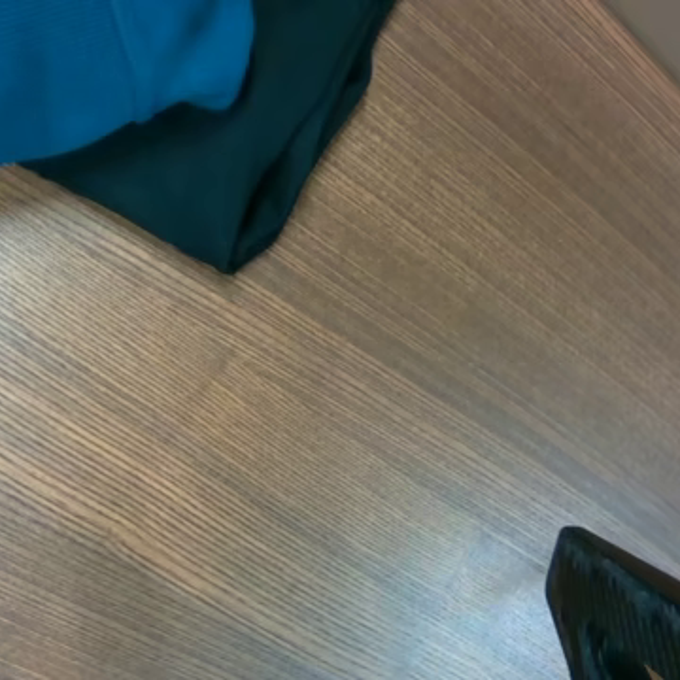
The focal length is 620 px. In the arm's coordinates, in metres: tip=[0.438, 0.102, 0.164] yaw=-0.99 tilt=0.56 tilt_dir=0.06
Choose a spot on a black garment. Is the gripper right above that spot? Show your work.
Black garment: at (240, 153)
Where the gripper would land: (134, 429)
Offset right in the picture ≈ 0.034 m
Offset up in the picture ≈ 0.108 m
Picture right, in the arm's axes = (cos(yaw), sin(yaw)) = (cos(-0.99), sin(-0.99)) = (0.549, -0.836)
Picture up, in the arm's axes = (-sin(yaw), cos(yaw)) = (0.836, 0.549)
Move = offset right × picture right + offset up × picture up = 0.034 × (0.549, -0.836) + 0.108 × (0.836, 0.549) = (0.109, 0.031) m
New position = tip + move = (0.438, 0.102) + (0.109, 0.031) = (0.547, 0.133) m
Distance to move = √(0.109² + 0.031²) = 0.113 m
Lined up (within 0.02 m)? 0.113 ≥ 0.02, so no
